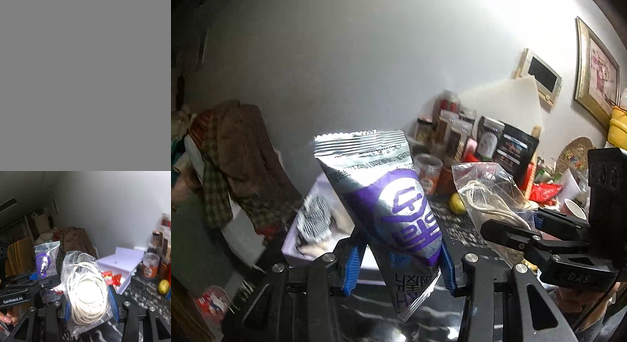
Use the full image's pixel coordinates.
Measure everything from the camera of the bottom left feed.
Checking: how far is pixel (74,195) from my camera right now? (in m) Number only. 0.994
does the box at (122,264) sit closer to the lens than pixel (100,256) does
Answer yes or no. Yes.
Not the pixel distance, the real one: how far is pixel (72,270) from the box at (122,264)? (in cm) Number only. 37.0
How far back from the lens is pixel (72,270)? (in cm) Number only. 12.0
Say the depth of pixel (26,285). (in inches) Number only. 4.1
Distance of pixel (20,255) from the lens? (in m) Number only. 0.786
